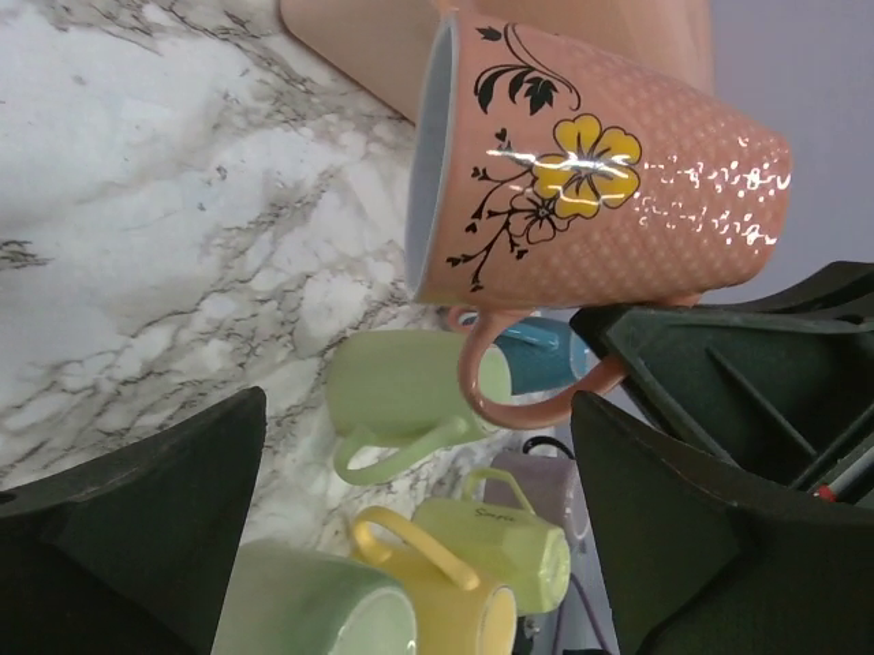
Looking down the gripper's axis, the fingertips are behind the green mug located at (505, 542) by 5.3 centimeters.
The TCP must translate sideways to align with the green mug located at (505, 542), by 5.4 centimeters right.
